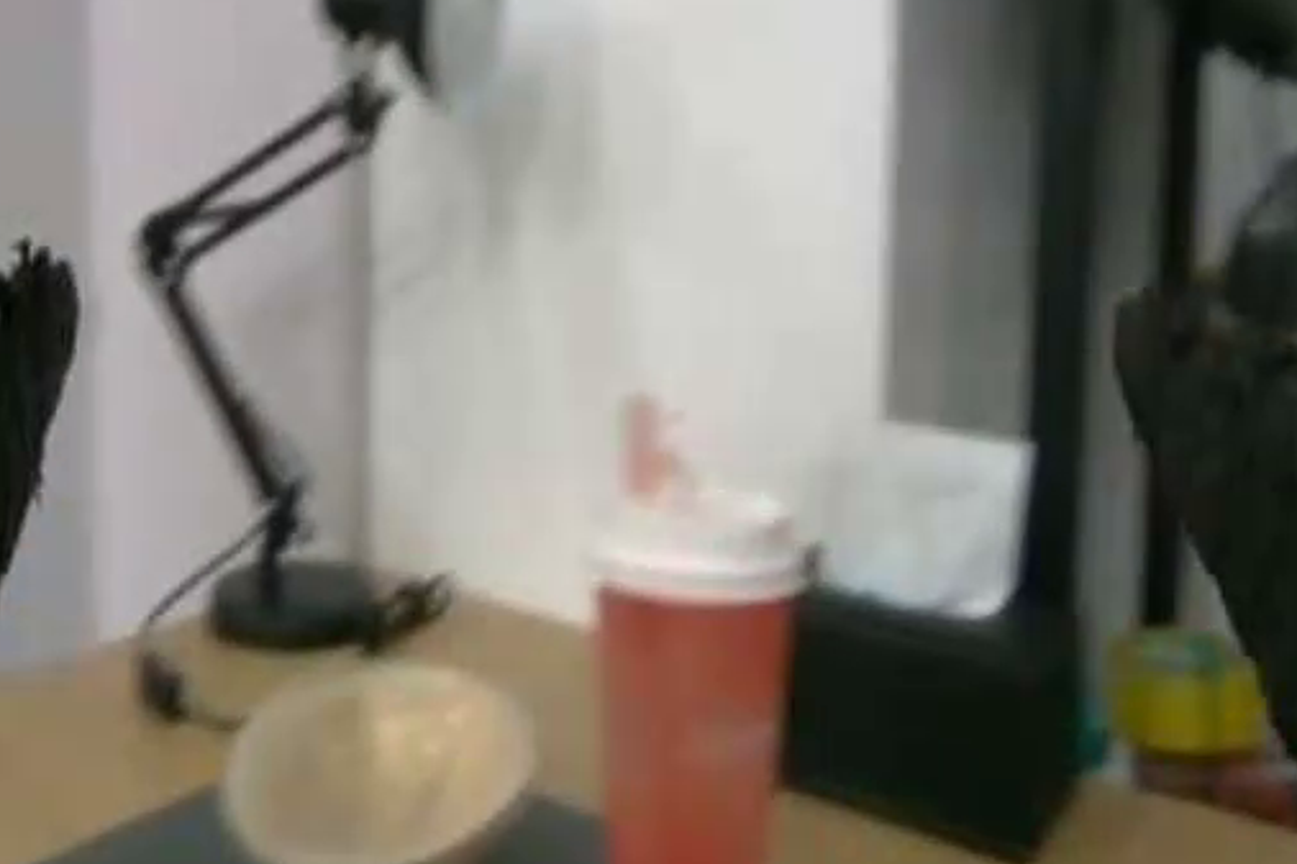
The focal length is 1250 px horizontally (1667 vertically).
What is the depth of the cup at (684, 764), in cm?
48.0
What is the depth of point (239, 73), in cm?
130.0
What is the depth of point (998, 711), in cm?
71.5
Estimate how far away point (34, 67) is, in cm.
136.9
